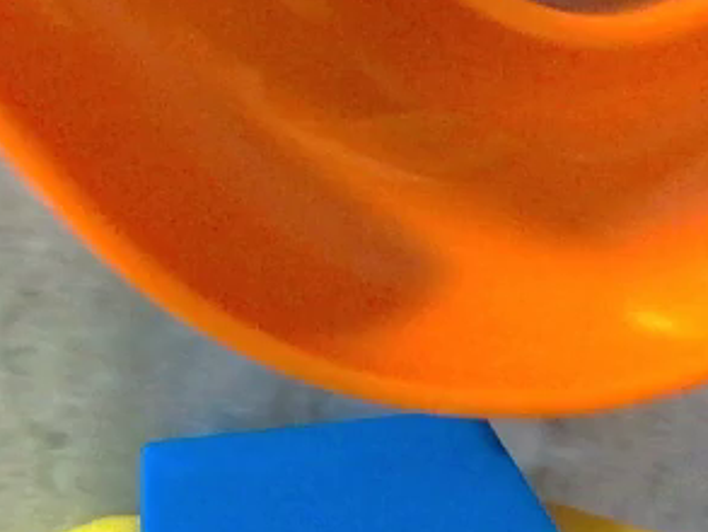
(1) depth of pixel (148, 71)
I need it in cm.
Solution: 6.7
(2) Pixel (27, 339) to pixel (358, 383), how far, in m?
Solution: 0.032
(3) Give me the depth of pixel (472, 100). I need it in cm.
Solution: 7.9
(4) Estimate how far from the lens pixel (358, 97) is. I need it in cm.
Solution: 7.7
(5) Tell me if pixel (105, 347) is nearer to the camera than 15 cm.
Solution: yes
